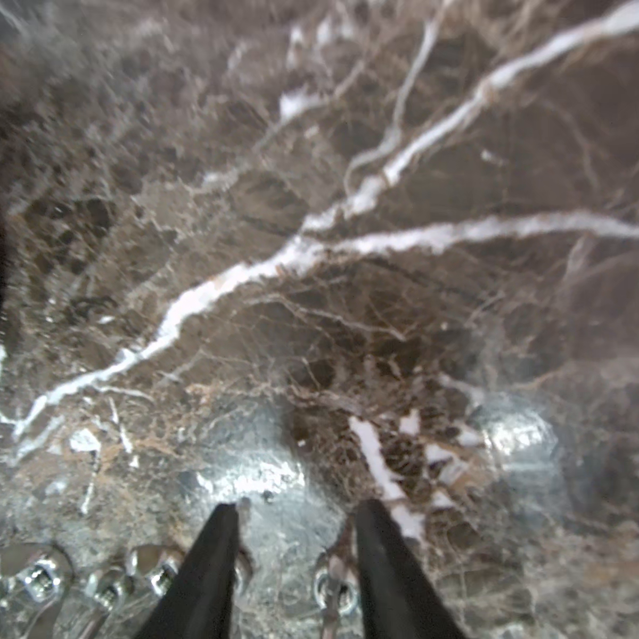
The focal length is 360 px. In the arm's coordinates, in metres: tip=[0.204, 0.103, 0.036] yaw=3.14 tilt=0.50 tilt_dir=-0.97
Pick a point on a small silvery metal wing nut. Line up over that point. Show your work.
Small silvery metal wing nut: pixel (334, 592)
Going straight down, the gripper lands at: (312, 483)
Gap right in the picture: about 0.007 m
Gap up in the picture: about -0.035 m
Picture right, in the arm's axes = (cos(yaw), sin(yaw)) = (cos(3.14), sin(3.14)) = (-1.000, 0.002)
Picture up, in the arm's axes = (-sin(yaw), cos(yaw)) = (-0.002, -1.000)
Move = gap right * picture right + gap up * picture up = 0.007 * (-1.000, 0.002) + (-0.035) * (-0.002, -1.000) = (-0.007, 0.035) m
Goal = tip + move = (0.204, 0.103) + (-0.007, 0.035) = (0.197, 0.138) m
Distance to move = sqrt((-0.007)^2 + 0.035^2) = 0.036 m
Lined up already (within 0.02 m)? 0.036 >= 0.02, so no
